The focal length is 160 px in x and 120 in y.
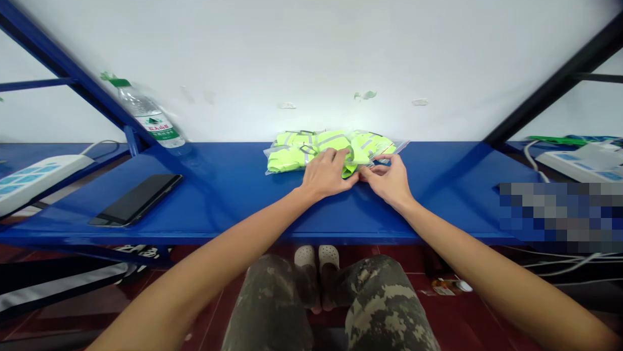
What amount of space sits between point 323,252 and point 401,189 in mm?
807

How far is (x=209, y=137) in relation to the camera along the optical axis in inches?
21.26

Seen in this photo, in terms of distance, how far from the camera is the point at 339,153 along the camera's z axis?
0.295 m

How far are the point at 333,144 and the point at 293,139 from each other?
5.92 inches

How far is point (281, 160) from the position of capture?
370mm

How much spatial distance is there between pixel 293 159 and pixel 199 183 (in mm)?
513

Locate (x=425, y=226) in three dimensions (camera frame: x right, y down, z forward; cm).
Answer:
(16.8, 9.9, 23.1)

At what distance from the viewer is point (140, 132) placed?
499 mm

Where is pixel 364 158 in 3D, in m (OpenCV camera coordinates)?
(0.111, -0.049, 0.329)

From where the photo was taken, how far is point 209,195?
665 millimetres

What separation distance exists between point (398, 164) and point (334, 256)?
2.725 ft

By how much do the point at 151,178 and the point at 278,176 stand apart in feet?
1.005

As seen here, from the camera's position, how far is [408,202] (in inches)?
9.83

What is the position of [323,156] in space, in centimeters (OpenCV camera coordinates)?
(2.3, -4.9, 30.6)

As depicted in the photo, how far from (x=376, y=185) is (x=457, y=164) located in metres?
0.530

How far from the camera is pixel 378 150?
1.304ft

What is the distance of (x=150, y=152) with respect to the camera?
1.802 feet

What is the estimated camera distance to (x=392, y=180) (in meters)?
0.269
